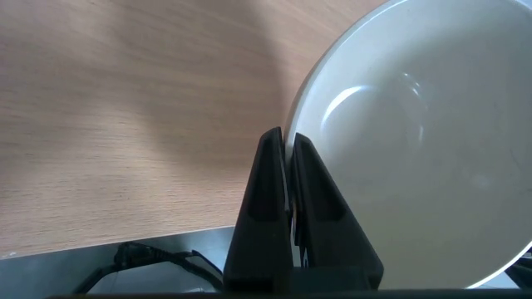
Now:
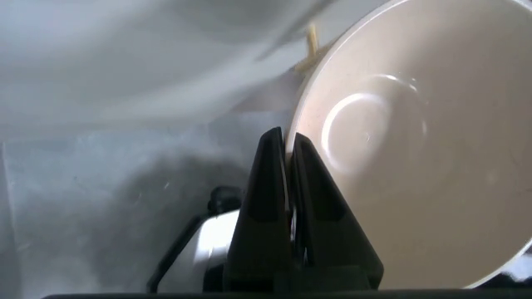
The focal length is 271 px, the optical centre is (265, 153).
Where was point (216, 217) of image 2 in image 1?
[117, 271]
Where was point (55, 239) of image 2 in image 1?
out of view
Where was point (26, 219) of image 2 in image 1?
out of view
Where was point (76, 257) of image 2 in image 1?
out of view
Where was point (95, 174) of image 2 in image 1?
out of view
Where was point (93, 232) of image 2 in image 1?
out of view
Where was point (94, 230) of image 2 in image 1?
out of view
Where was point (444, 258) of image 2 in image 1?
out of view
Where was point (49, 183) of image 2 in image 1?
out of view
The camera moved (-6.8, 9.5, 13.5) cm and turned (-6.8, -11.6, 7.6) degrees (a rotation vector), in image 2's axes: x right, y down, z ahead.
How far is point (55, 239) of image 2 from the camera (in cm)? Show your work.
In image 1: out of view, so can't triangulate
Estimated depth ≈ 59.7 cm
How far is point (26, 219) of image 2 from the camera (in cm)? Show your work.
In image 1: out of view, so can't triangulate
Estimated depth ≈ 56.8 cm
